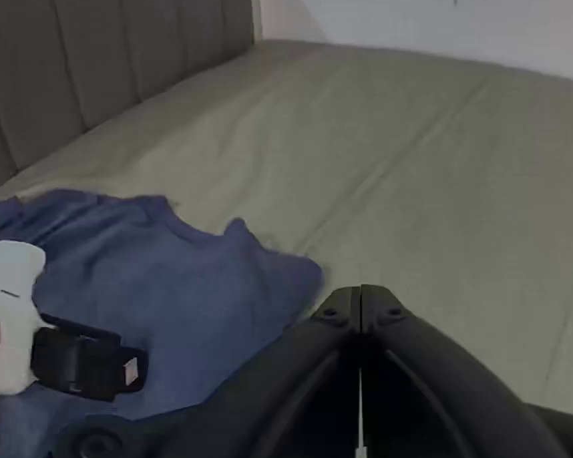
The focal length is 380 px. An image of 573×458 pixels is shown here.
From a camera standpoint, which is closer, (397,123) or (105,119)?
(397,123)

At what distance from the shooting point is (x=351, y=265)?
1.264 ft

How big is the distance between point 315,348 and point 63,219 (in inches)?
20.07

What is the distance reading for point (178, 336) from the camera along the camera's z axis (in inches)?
13.56

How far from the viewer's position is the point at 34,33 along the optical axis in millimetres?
529

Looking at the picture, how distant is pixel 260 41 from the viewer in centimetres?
106.9

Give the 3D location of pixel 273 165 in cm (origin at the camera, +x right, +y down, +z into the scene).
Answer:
(-1.9, -8.8, 53.2)

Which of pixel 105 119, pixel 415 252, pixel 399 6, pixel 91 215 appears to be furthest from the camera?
pixel 399 6

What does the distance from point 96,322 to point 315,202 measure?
284mm

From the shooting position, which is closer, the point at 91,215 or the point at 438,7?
the point at 91,215

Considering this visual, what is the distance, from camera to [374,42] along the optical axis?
932mm

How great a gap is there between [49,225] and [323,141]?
1.396 ft

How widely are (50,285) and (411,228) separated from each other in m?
0.42

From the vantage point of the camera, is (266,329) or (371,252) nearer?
(266,329)

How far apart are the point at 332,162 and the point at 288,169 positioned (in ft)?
0.21

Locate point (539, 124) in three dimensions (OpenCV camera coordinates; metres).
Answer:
(0.443, -0.167, 0.547)

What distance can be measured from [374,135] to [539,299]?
35.5 centimetres

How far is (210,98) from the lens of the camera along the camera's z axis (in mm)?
747

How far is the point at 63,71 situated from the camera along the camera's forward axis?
23.95 inches

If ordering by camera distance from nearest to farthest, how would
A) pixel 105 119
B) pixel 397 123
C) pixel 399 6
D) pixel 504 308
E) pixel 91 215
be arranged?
pixel 504 308, pixel 91 215, pixel 397 123, pixel 105 119, pixel 399 6

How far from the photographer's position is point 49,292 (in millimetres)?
391

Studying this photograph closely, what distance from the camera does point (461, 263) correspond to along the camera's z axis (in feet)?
1.20

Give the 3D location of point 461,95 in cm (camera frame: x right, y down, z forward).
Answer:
(34.4, -25.6, 65.6)
